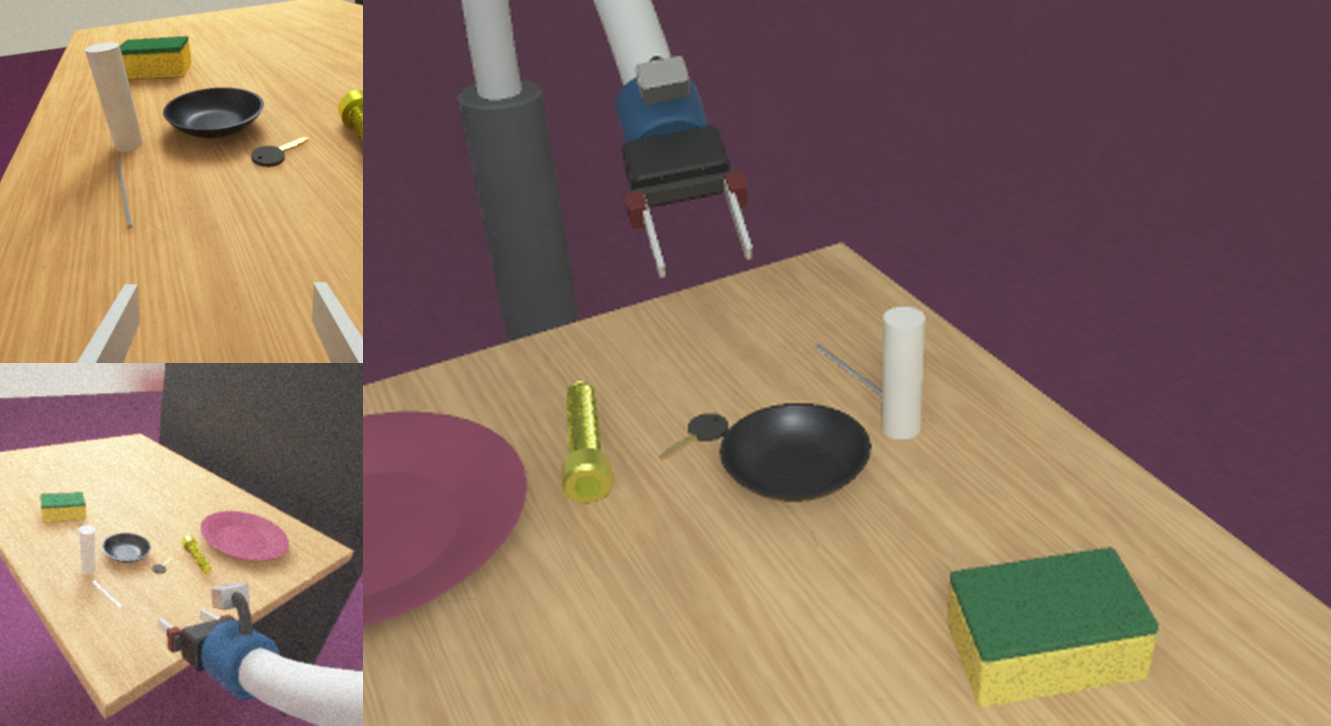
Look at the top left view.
The z-distance from the camera to the cylinder at pixel <115, 95> is 27.7 centimetres.
Ranking the sponge at pixel <156, 58> and point <359, 118> by depth, the farther comes out as the sponge at pixel <156, 58>.
Straight-line distance, point <347, 33> to the key at pixel <273, 154>: 41.0 centimetres.
Seen from the camera, the key at pixel <273, 154> lies at a depth of 26.3 centimetres.
The bowl at pixel <214, 111> is at a depth of 34.3 centimetres.
The camera sees point <257, 228> at a depth of 20.4 centimetres.
